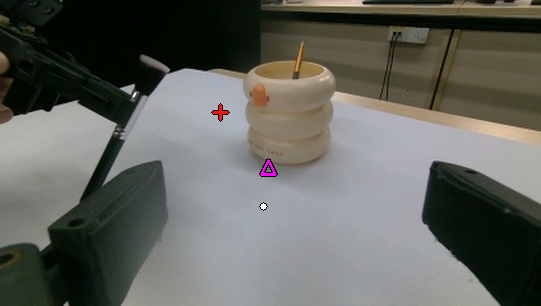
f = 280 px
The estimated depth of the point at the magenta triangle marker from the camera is 320 millimetres.
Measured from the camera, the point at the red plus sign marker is 459 millimetres away.
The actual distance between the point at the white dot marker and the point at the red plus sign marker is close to 239 millimetres.
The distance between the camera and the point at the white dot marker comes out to 265 millimetres.
